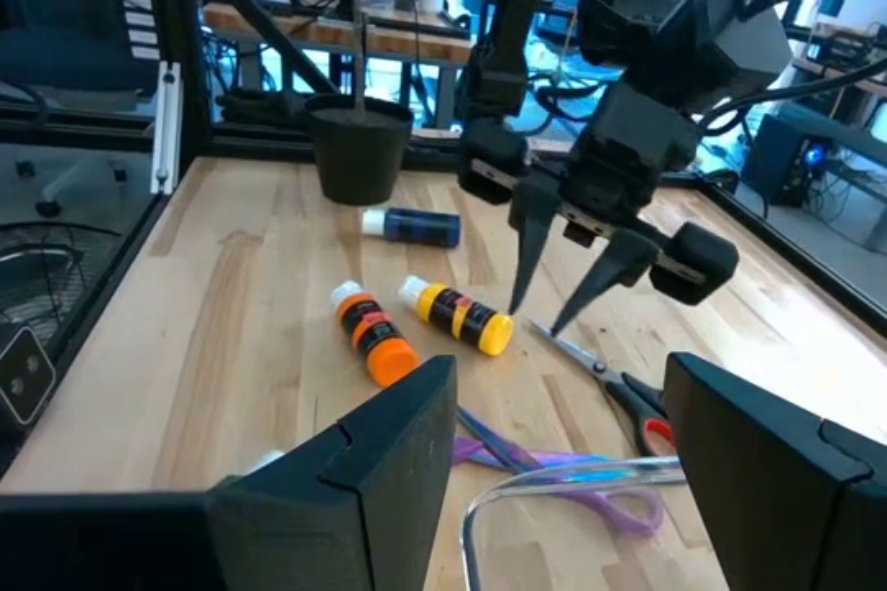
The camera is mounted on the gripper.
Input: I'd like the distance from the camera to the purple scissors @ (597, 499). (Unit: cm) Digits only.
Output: 32.9
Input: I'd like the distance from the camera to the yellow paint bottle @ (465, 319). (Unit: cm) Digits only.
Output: 42.6
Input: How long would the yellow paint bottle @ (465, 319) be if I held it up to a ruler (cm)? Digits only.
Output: 10.0
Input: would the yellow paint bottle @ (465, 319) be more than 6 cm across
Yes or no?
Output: no
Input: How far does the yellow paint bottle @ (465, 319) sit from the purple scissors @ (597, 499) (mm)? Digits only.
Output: 170
